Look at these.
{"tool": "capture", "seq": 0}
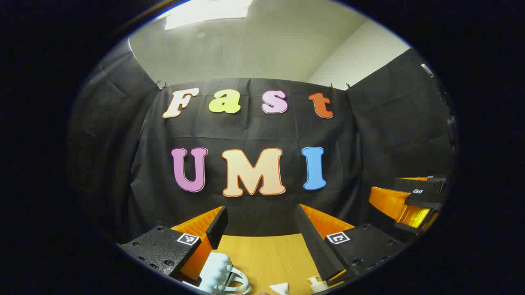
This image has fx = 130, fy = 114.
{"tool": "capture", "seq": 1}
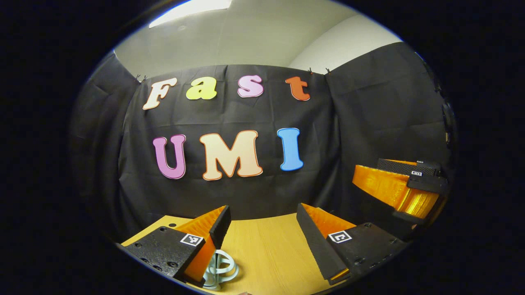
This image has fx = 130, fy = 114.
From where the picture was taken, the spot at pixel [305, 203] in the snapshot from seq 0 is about 676 millimetres away.
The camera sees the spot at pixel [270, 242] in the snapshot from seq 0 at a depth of 526 millimetres.
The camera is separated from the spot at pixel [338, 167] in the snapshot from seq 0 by 723 millimetres.
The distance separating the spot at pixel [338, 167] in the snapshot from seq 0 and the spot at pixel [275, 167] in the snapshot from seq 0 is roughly 414 millimetres.
